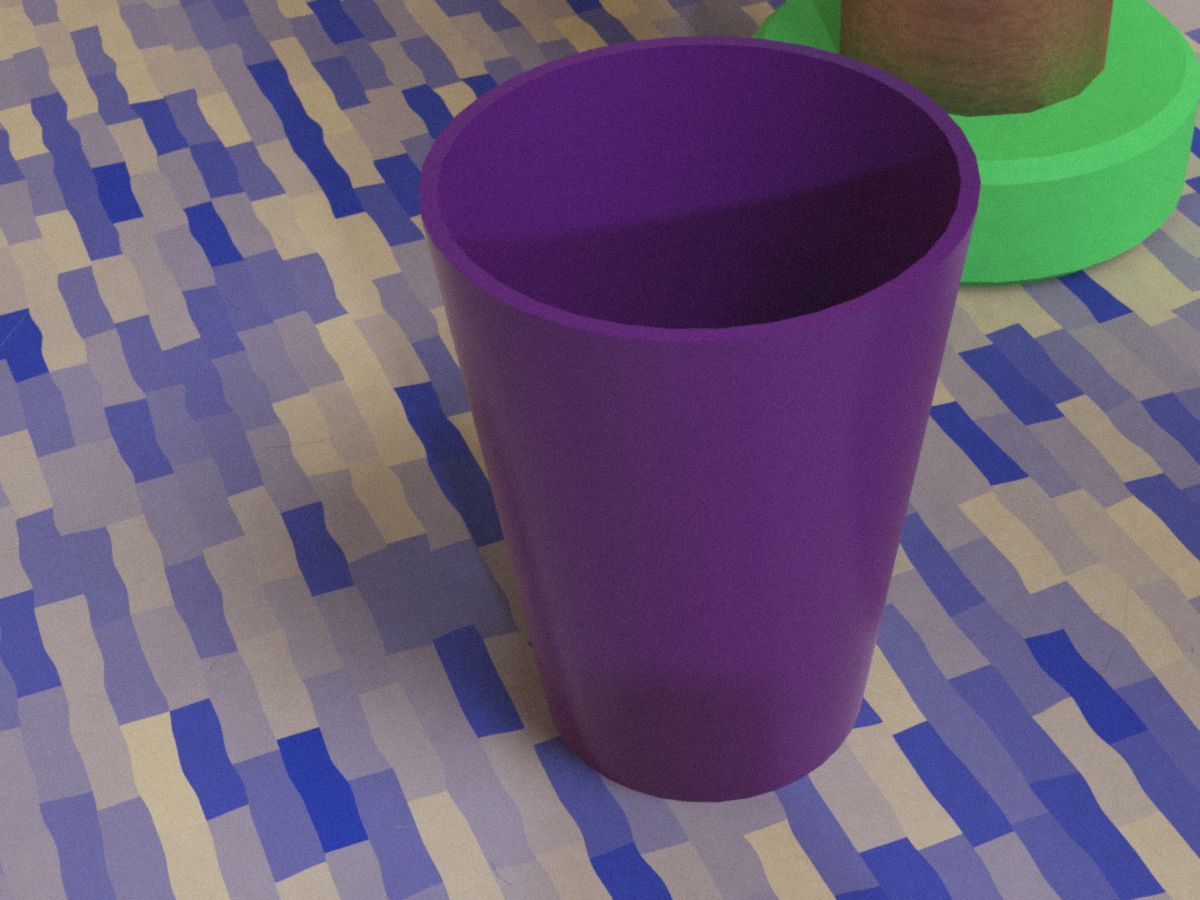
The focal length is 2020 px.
(1) What is the depth value of the cup seen at x=701, y=449 in inches? A rough figure will do. Number only.
Solution: 12
(2) Give me the depth of the surface at x=511, y=409. Measure in inches. A rough figure will do. Number only.
Solution: 12
(3) closer one? the surface at x=20, y=706 / the surface at x=526, y=468
Solution: surface at x=526, y=468
(4) What's the depth to the surface at x=574, y=175 in inches? A rough figure will do. Number only.
Solution: 14
(5) Need depth of the surface at x=791, y=313 from the camera. Measure in inches. A rough figure will do. Number only.
Solution: 14
